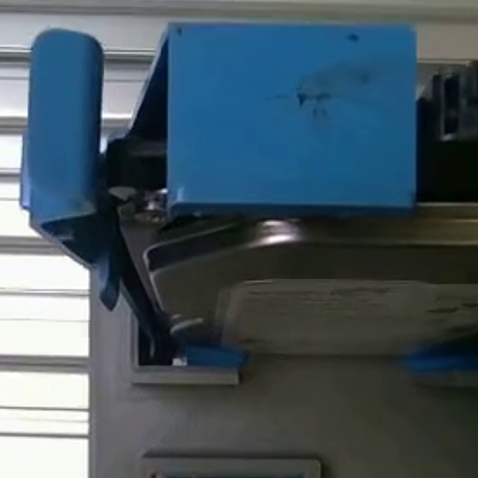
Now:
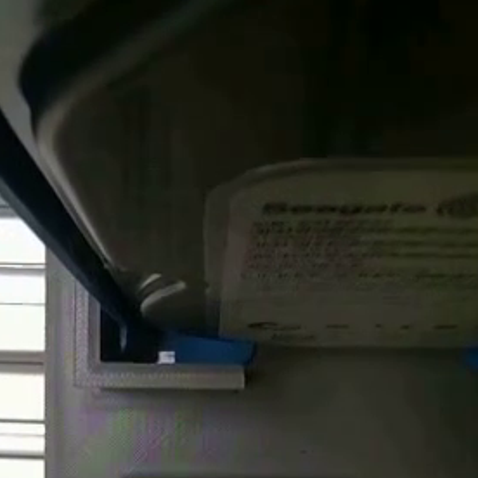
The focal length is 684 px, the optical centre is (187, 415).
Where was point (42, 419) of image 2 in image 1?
[86, 408]
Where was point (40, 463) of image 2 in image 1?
[85, 441]
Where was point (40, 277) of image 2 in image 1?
[85, 300]
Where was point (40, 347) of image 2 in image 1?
[85, 353]
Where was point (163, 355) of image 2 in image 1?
[178, 360]
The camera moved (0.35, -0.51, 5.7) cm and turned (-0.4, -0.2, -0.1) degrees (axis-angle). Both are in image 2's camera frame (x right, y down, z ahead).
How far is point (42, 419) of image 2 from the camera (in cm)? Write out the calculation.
In image 1: (86, 408)
Lens distortion: small
Corrected for the turn = (86, 408) rotated by (0.4, 0.2, 0.1) degrees = (88, 403)
Parallax in x = 88 - 42 = 46 px
Pixels from centre = 88 - 187 = -99 px
Depth = (focal length · move right - pixels from centre · move ahead) / parallax = (684 · 0.35 - (-99) · 5.7) / 46 = (239.4 - (-564.3)) / 46 = 803.7 / 46 = 17.5 cm
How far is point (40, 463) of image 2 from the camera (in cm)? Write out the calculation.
In image 1: (85, 441)
Lens distortion: small
Corrected for the turn = (85, 441) rotated by (0.4, 0.2, 0.1) degrees = (87, 436)
Parallax in x = 87 - 40 = 47 px
Pixels from centre = 87 - 187 = -100 px
Depth = (focal length · move right - pixels from centre · move ahead) / parallax = (684 · 0.35 - (-100) · 5.7) / 47 = (239.4 - (-570)) / 47 = 809.4 / 47 = 17.2 cm
